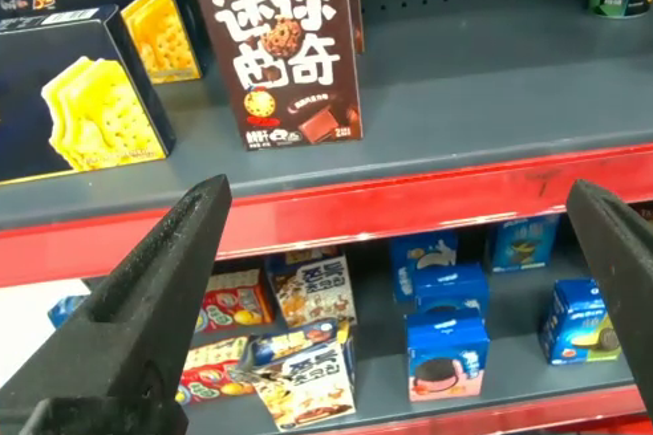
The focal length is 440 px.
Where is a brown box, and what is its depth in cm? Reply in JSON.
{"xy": [275, 12], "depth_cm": 25.8}
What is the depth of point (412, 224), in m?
0.30
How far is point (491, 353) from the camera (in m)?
0.63
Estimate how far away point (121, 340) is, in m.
0.07
